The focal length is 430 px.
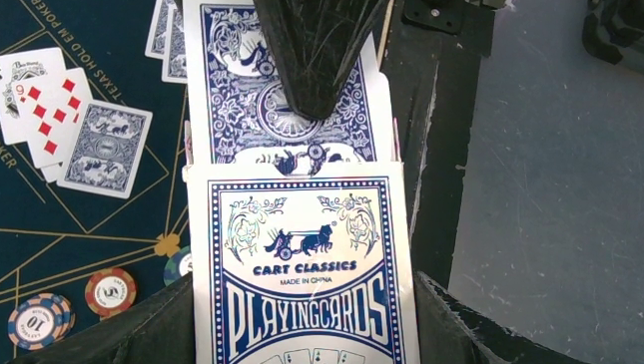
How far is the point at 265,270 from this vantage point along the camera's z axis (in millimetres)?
121

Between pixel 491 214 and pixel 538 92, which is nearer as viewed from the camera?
pixel 491 214

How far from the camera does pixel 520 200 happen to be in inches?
18.11

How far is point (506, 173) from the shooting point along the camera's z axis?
0.467 meters

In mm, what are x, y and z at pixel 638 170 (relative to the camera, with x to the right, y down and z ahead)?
(376, -14, 495)

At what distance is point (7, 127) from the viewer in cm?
39.5

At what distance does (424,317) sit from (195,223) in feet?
0.227

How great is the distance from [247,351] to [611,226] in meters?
0.519

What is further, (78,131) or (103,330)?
(78,131)

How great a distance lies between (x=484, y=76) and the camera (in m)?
0.496

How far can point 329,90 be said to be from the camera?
0.434 ft

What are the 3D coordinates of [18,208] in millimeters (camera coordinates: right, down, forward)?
(-265, 24, 378)

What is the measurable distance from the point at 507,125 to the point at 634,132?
171 mm

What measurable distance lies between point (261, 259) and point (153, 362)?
0.142ft

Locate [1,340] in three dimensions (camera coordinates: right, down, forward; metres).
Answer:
(-0.263, 0.130, 0.347)

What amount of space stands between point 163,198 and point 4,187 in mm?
134

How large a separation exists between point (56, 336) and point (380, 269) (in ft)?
1.096

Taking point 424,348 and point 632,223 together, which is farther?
point 632,223

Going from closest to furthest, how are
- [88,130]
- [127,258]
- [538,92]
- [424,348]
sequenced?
[424,348], [127,258], [88,130], [538,92]

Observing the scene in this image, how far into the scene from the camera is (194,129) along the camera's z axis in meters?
0.132

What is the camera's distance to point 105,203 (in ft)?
1.283

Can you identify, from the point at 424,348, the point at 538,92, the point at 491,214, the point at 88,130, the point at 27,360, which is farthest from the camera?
the point at 538,92

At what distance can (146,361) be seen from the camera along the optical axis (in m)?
0.083
